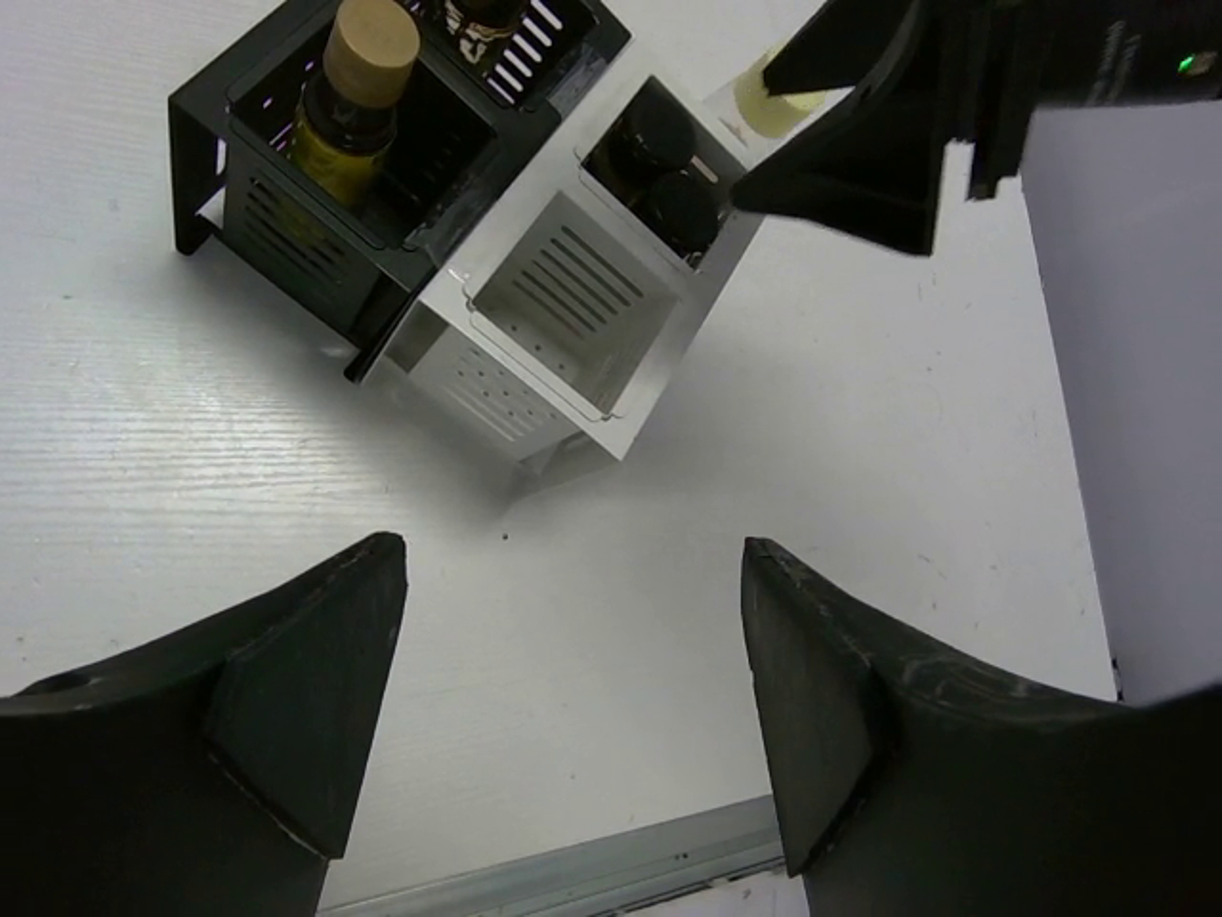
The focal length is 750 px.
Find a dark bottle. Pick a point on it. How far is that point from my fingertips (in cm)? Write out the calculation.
Where the fingertips would meet: at (569, 550), depth ≈ 14.9 cm
Dark bottle: at (346, 125), depth ≈ 28.2 cm
Forward = object depth - fingertip depth = 28.2 - 14.9 = 13.3 cm
Right of the fingertips ≈ -8.9 cm
Down from the fingertips ≈ -14.6 cm
Straight-line distance = √(forward² + right² + down²) = √(13.3² + (-8.9)² + (-14.6)²) = 21.7 cm
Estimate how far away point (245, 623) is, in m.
0.096
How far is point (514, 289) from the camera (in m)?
0.409
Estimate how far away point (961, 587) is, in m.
0.602
